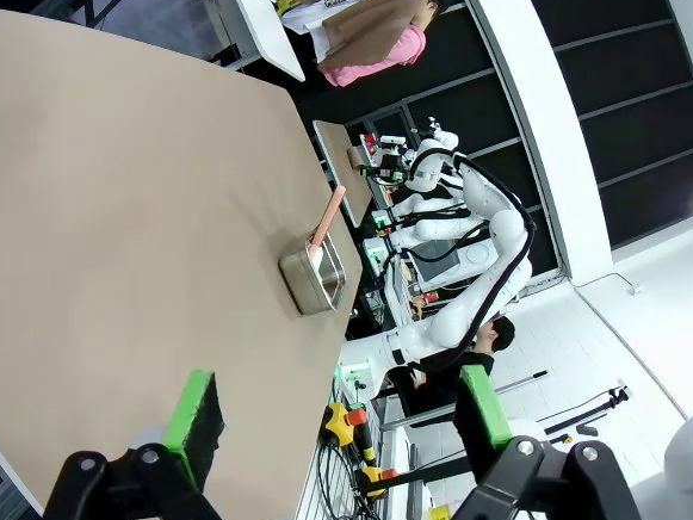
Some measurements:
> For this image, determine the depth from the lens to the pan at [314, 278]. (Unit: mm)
666
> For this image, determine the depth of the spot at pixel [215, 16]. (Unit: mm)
3296
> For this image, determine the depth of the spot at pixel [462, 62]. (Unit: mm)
3982
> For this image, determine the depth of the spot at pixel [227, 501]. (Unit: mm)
350
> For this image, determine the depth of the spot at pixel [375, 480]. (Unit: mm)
1033
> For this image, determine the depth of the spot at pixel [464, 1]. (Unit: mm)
3730
